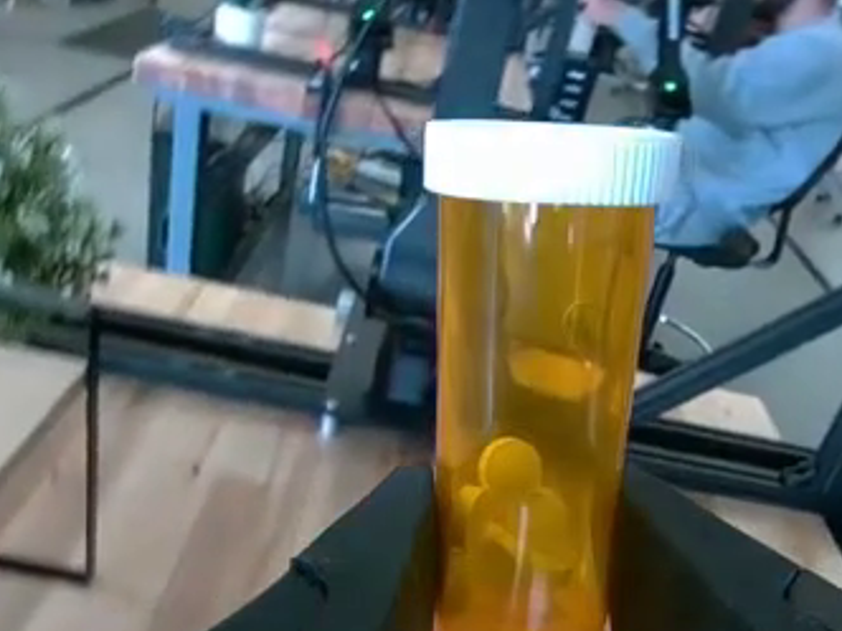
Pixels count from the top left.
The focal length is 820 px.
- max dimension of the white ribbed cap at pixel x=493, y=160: 3 centimetres
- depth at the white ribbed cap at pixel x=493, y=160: 8 centimetres
